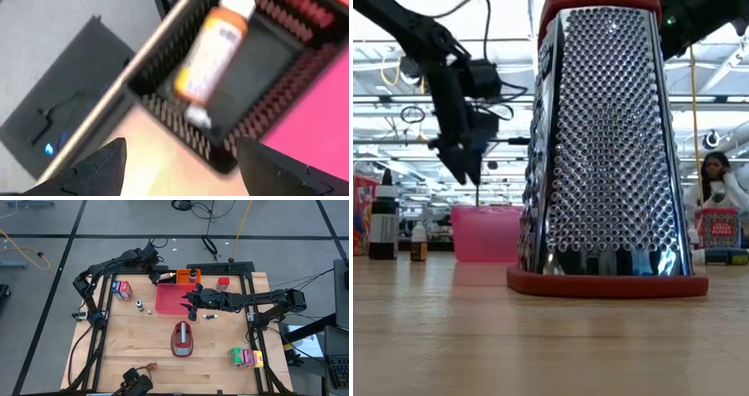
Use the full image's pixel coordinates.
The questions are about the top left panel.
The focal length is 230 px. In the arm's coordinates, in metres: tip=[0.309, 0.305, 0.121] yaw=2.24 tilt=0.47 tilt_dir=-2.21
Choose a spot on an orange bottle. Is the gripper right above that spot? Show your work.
Orange bottle: at (212, 50)
Where the gripper would land: (184, 139)
Offset right in the picture ≈ 0.024 m
Offset up in the picture ≈ 0.071 m
Picture right, in the arm's axes = (cos(yaw), sin(yaw)) = (cos(2.24), sin(2.24)) = (-0.620, 0.784)
Picture up, in the arm's axes = (-sin(yaw), cos(yaw)) = (-0.784, -0.620)
Move = offset right × picture right + offset up × picture up = 0.024 × (-0.620, 0.784) + 0.071 × (-0.784, -0.620) = (-0.071, -0.025) m
Target = tip + move = (0.309, 0.305) + (-0.071, -0.025) = (0.238, 0.280) m
Distance to move = √((-0.071)² + (-0.025)²) = 0.075 m
Lined up (within 0.02 m)? 0.075 ≥ 0.02, so no
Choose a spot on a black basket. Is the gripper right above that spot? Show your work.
Black basket: at (293, 81)
Where the gripper would land: (184, 139)
Offset right in the picture ≈ 0.088 m
Offset up in the picture ≈ 0.045 m
Picture right, in the arm's axes = (cos(yaw), sin(yaw)) = (cos(2.24), sin(2.24)) = (-0.620, 0.784)
Picture up, in the arm's axes = (-sin(yaw), cos(yaw)) = (-0.784, -0.620)
Move = offset right × picture right + offset up × picture up = 0.088 × (-0.620, 0.784) + 0.045 × (-0.784, -0.620) = (-0.090, 0.041) m
Target = tip + move = (0.309, 0.305) + (-0.090, 0.041) = (0.219, 0.346) m
Distance to move = √((-0.090)² + 0.041²) = 0.099 m
Lined up (within 0.02 m)? 0.099 ≥ 0.02, so no
